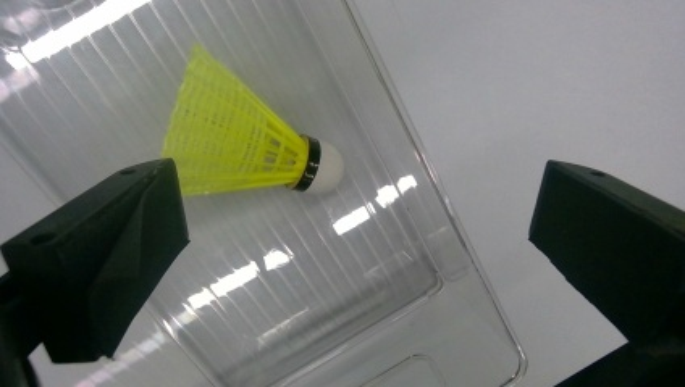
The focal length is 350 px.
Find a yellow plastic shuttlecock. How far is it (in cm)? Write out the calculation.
Pixel: (244, 141)
Edge pixels: (205, 194), (271, 108)
Apparent size = sqrt((271 - 205)^2 + (194 - 108)^2) = 108 px
Real size ≈ 4.5 cm
Depth = focal length * real size / apparent size = 350 * 4.5 / 108 = 14.6 cm
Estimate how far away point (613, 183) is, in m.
0.077
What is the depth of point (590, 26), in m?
0.195
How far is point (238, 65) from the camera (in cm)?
16.9
